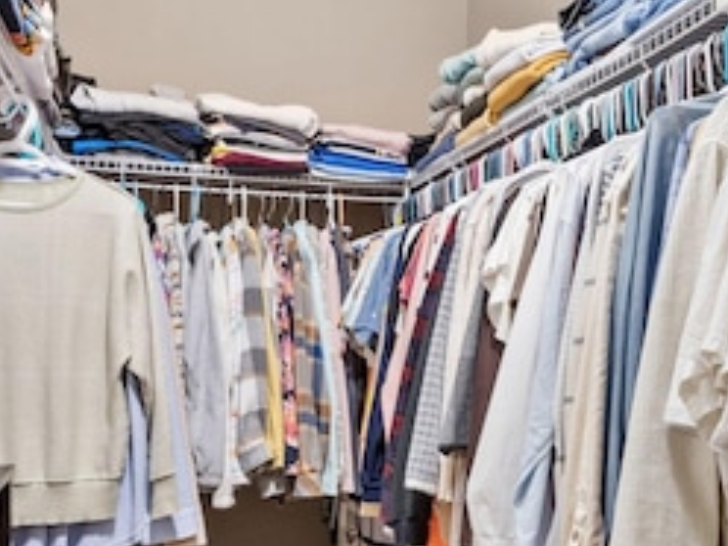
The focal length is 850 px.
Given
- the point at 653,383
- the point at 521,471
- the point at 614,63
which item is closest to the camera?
the point at 653,383

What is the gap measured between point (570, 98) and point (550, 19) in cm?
95

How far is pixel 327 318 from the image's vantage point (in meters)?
2.51

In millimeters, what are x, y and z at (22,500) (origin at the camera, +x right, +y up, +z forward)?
(-656, -450, 1719)

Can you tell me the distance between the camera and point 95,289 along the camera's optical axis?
72.6 inches

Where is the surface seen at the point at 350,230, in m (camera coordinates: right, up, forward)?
(-0.03, 0.14, 3.02)

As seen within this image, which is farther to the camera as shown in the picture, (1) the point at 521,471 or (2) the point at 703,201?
(1) the point at 521,471

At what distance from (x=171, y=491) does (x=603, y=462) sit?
1115 millimetres

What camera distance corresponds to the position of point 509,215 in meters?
1.52

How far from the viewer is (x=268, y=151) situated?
2718 millimetres

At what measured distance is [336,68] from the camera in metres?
3.18

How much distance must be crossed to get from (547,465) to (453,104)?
4.96ft

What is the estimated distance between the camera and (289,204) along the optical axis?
2.96 metres

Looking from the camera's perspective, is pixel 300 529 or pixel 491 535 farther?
pixel 300 529

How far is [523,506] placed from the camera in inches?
50.0

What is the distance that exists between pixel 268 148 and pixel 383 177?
1.30ft

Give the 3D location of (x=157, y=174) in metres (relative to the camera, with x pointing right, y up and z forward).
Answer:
(-0.61, 0.29, 2.68)

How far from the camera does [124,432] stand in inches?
72.5

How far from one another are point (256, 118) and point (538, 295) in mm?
1575

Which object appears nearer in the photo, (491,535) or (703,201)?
(703,201)

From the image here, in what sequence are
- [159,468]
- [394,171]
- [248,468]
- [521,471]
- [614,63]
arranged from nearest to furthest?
[521,471] → [614,63] → [159,468] → [248,468] → [394,171]

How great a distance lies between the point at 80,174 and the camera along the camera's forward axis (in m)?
1.92

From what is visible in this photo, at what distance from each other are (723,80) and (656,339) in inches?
19.6
